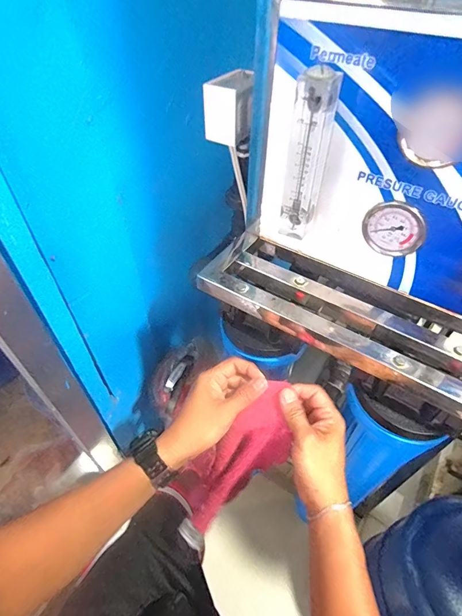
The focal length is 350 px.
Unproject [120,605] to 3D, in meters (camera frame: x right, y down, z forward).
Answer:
(-0.174, 0.469, 0.554)

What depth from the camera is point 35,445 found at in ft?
3.357

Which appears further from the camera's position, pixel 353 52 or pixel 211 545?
pixel 211 545

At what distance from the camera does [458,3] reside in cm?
26.6

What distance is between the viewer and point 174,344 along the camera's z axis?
28.66 inches

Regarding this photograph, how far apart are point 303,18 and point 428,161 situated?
17.5 cm

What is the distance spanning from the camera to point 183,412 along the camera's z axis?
1.350 ft

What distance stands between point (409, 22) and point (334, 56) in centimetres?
6.4

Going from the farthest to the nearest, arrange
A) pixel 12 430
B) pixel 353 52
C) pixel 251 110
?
pixel 12 430 → pixel 251 110 → pixel 353 52

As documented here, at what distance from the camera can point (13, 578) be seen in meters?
0.348

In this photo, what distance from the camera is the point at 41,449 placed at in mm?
1013

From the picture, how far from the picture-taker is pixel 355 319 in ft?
1.477

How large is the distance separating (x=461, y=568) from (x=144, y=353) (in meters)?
0.614

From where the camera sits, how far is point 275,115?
39.6 centimetres

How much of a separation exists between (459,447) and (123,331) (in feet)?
3.221

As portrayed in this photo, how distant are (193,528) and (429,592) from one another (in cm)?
36.5

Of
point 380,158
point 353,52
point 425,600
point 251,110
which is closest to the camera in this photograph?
point 353,52

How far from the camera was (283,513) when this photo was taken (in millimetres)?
840

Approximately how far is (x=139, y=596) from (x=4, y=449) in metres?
0.690

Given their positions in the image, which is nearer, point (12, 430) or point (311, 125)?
point (311, 125)

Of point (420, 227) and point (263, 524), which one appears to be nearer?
point (420, 227)

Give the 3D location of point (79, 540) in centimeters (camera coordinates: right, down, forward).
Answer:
(-16.1, 24.7, 37.3)

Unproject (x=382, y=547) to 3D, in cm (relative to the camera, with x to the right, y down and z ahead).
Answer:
(28.2, 44.4, 65.3)
